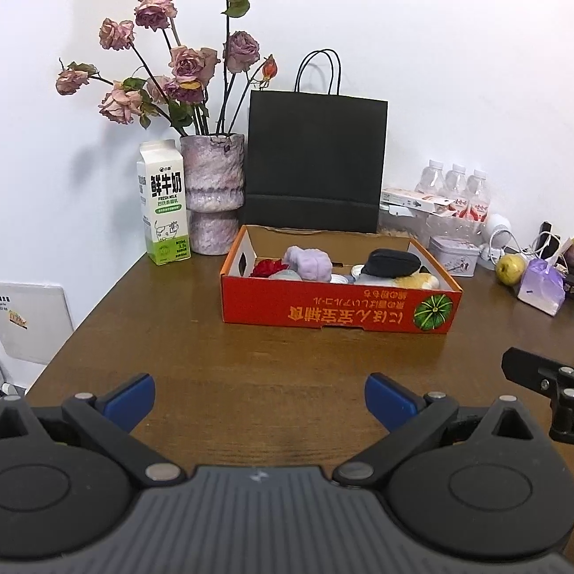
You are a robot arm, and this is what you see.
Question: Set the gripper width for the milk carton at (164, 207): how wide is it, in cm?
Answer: roughly 8.1 cm

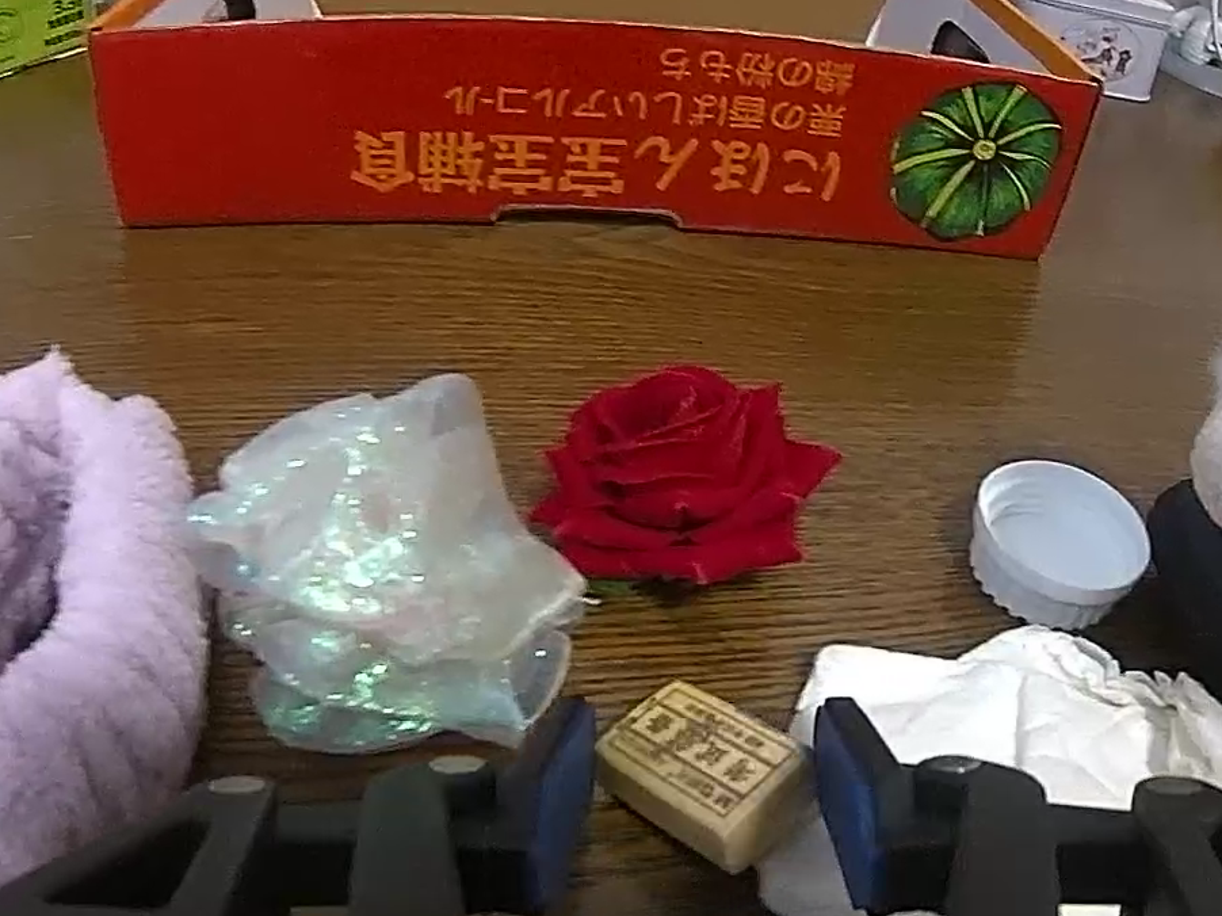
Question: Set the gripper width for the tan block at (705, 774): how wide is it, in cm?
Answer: roughly 2.3 cm

